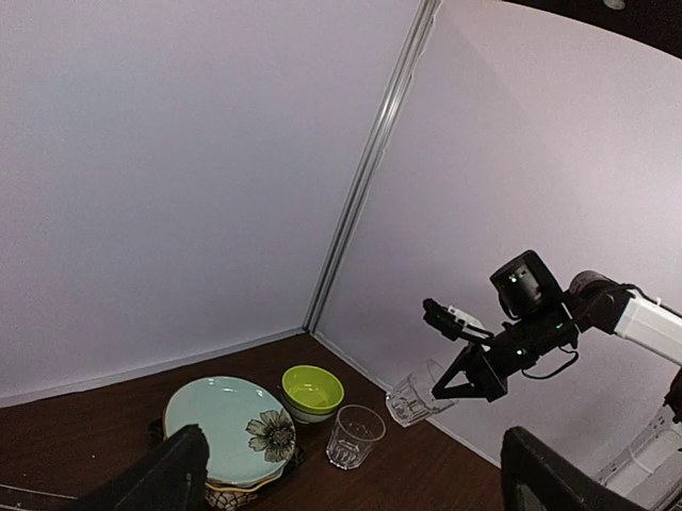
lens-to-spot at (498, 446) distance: 68.5 cm
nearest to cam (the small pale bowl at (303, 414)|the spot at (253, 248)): the small pale bowl at (303, 414)
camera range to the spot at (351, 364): 86.3 cm
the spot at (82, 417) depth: 41.7 cm
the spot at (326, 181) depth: 78.7 cm
